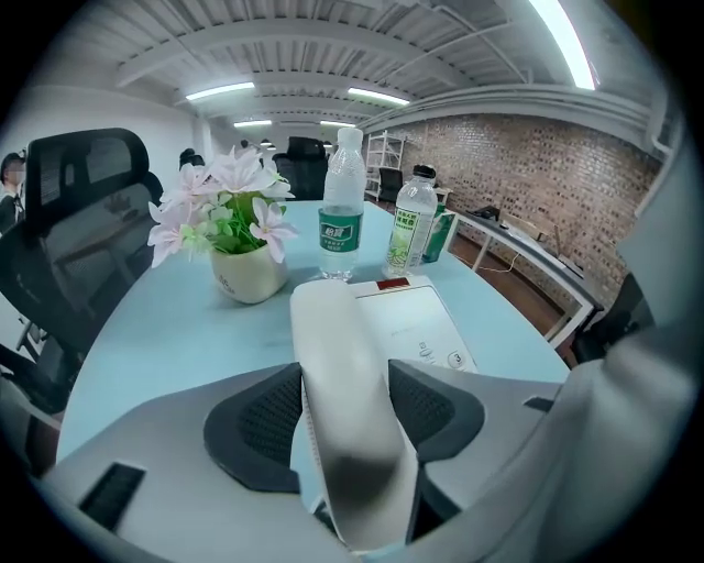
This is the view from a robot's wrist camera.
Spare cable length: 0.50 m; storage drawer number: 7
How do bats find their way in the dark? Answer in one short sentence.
Many bats make high-pitched sounds and listen for the echoes.

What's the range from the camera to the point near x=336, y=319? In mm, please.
121 millimeters.

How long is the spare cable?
0.50 m

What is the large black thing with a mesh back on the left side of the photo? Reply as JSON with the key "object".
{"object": "chair"}

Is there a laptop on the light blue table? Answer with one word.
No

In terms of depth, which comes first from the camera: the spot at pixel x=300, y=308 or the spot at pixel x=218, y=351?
The spot at pixel x=300, y=308.

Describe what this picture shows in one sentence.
A gripper holds a white, rounded object over a light blue table with a pot of pale pink flowers and plastic bottles, in a room with a brick wall.

